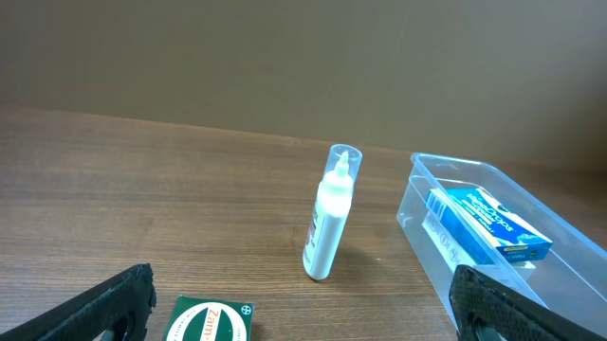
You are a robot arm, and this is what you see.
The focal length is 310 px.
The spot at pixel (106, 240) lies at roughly 12.1in from the camera.
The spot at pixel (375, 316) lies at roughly 11.5in from the camera.
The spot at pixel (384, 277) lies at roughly 13.3in from the camera.
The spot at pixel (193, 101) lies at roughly 21.8in from the camera.
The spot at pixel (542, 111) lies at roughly 26.5in from the camera.
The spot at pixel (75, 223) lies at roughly 12.5in from the camera.
